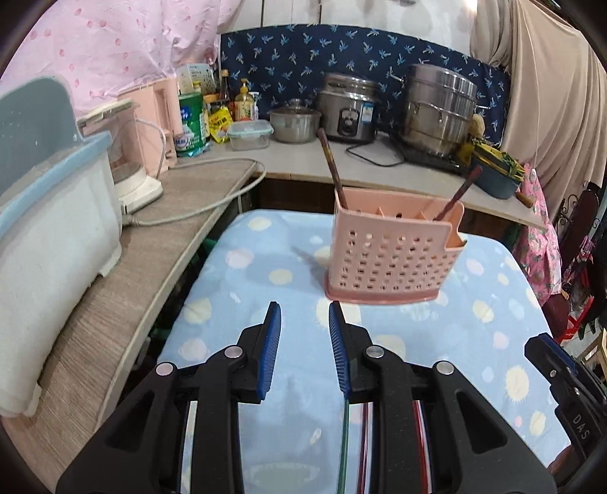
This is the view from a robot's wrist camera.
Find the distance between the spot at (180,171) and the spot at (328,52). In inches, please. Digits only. 32.4
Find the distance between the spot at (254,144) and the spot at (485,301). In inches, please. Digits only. 28.8
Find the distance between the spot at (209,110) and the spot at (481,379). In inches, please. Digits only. 42.2
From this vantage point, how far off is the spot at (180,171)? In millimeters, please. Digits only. 505
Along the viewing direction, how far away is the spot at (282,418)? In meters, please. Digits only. 0.199
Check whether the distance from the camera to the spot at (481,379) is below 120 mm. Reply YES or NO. NO.
